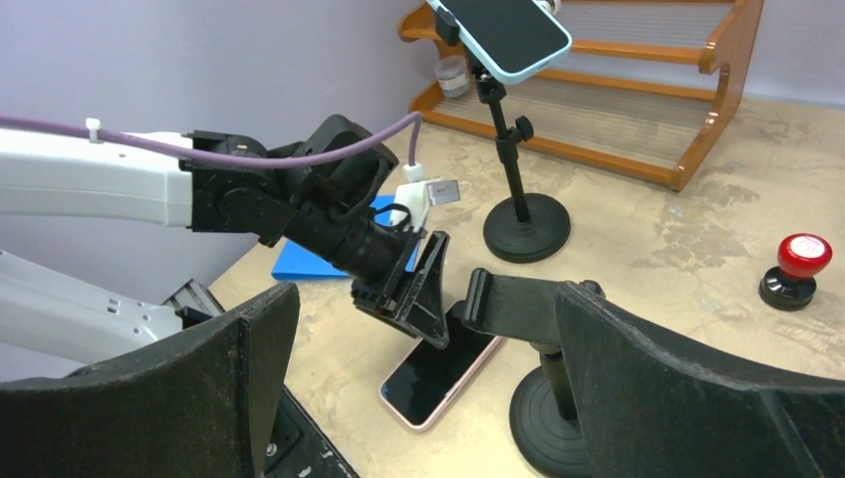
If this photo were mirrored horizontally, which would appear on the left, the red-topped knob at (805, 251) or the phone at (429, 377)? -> the red-topped knob
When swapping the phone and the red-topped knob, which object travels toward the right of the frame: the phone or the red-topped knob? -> the phone
